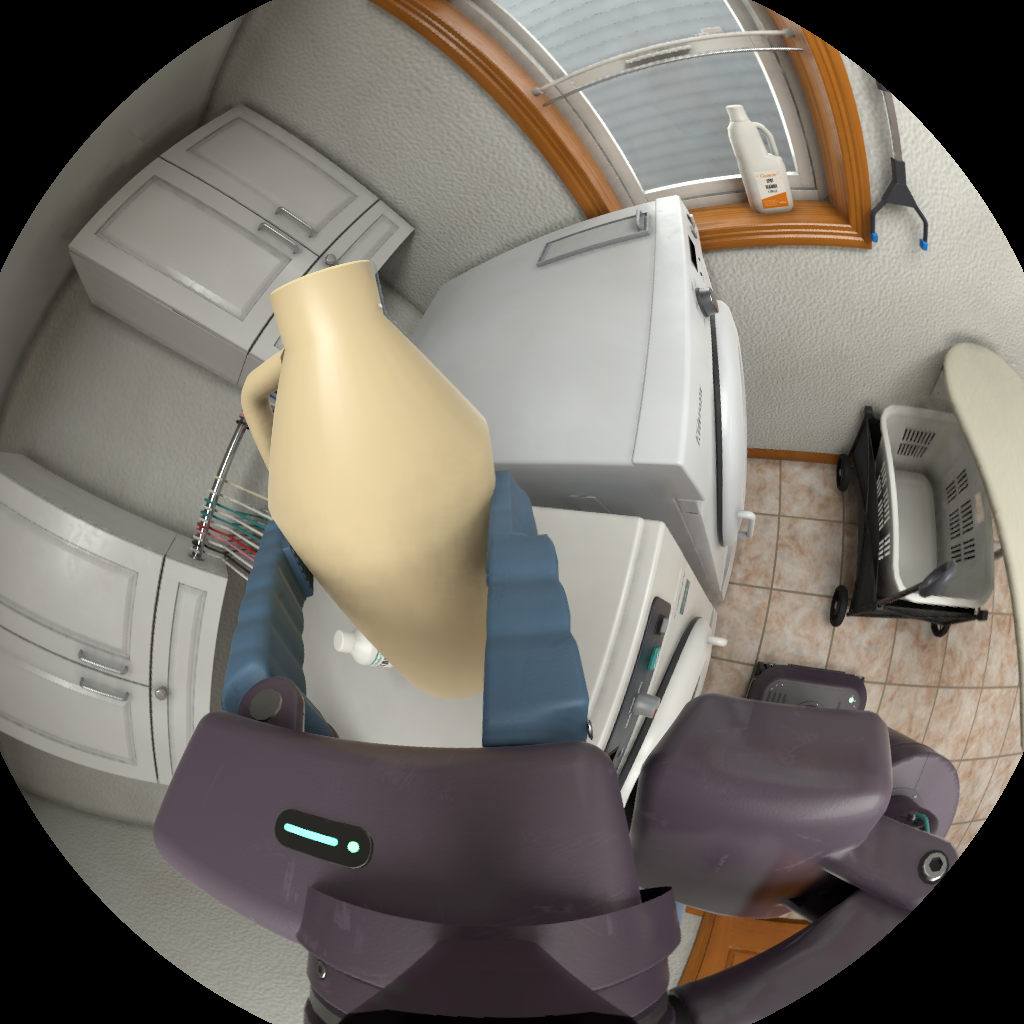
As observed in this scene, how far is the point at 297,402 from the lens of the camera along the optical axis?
102 millimetres

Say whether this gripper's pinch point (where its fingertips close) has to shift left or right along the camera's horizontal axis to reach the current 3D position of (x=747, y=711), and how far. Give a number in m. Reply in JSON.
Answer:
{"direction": "right", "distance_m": 0.068}

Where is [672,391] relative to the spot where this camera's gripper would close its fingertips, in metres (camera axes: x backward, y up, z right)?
(-0.138, 0.127, 0.187)

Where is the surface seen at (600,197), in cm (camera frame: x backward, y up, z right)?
(-54.3, 74.4, 20.9)

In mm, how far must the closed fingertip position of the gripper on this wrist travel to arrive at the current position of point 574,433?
239

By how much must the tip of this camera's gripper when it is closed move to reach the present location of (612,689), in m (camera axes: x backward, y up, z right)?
(-0.083, -0.170, 0.102)

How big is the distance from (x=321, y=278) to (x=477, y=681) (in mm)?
246

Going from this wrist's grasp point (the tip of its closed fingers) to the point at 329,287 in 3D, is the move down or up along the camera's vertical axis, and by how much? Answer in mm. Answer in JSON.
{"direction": "up", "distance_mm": 71}

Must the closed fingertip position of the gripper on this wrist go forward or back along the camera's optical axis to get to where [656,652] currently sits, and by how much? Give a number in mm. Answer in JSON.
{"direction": "forward", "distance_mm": 120}

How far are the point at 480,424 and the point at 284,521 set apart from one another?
93mm

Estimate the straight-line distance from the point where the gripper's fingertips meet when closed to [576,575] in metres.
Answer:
0.174

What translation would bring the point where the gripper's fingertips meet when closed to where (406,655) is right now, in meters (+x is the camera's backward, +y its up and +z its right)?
(0.016, -0.089, -0.051)

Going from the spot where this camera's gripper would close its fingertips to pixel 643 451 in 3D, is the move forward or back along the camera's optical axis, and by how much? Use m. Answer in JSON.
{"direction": "forward", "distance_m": 0.138}

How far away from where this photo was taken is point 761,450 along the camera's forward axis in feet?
4.231

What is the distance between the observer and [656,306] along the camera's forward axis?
0.383 metres

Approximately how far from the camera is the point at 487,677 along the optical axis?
68 millimetres

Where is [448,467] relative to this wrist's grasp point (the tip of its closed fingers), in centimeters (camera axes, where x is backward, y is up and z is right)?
(7.0, 1.0, -1.4)

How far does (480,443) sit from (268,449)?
5.38 inches

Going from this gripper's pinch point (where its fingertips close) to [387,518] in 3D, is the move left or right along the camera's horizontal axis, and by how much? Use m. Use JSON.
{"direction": "left", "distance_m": 0.034}

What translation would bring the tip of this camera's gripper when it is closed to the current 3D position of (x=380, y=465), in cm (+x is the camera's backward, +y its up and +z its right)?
(8.4, 0.9, -3.5)
